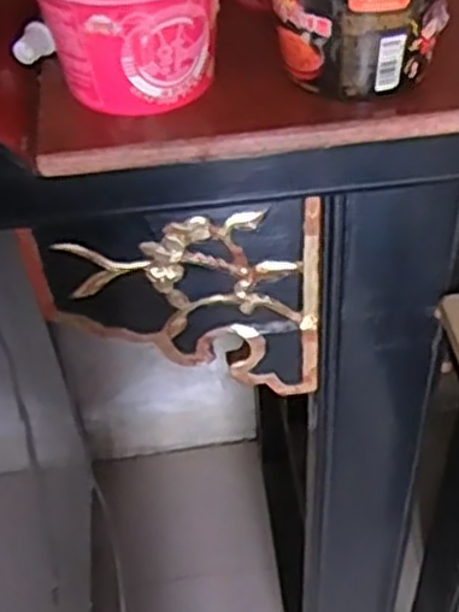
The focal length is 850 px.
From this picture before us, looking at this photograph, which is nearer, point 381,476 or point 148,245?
point 148,245

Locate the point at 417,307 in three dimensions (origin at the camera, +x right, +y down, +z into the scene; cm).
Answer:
(12.6, 0.1, 56.4)

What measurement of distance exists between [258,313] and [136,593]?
36.29 inches

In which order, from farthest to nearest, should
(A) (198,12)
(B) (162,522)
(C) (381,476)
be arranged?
(B) (162,522), (C) (381,476), (A) (198,12)

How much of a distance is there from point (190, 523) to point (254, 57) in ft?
3.408

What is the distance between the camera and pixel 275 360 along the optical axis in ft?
1.977

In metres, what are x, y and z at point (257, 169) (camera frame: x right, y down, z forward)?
(0.015, -0.072, 0.441)

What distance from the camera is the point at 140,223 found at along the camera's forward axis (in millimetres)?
500

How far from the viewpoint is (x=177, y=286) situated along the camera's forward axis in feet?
1.784

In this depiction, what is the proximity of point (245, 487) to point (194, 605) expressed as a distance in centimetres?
22.5

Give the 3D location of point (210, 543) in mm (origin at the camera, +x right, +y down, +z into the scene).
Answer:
(-31, 388, 1390)

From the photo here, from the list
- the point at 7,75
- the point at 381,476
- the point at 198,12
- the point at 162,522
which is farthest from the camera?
the point at 162,522

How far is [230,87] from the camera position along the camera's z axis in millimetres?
542

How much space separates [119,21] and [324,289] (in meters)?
0.233

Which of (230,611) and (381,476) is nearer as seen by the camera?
(381,476)

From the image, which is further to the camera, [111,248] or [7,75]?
[111,248]

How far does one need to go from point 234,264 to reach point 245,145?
0.132 meters

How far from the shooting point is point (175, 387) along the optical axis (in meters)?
1.433

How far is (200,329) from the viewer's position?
22.43 inches

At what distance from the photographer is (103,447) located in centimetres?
148.9

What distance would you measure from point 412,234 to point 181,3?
204 millimetres

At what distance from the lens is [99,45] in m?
0.396

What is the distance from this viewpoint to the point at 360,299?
55.0cm
